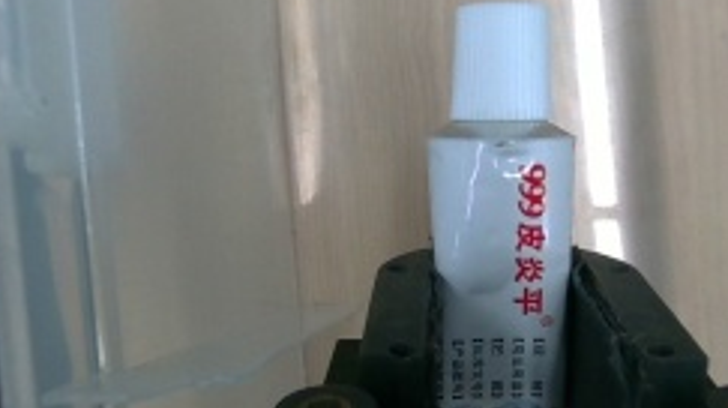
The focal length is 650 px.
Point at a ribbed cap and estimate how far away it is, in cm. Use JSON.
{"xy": [501, 31], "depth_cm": 9.0}
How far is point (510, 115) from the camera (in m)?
0.09
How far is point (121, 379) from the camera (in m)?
0.17
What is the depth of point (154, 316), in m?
0.17
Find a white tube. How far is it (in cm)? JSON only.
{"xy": [501, 154], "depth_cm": 8.8}
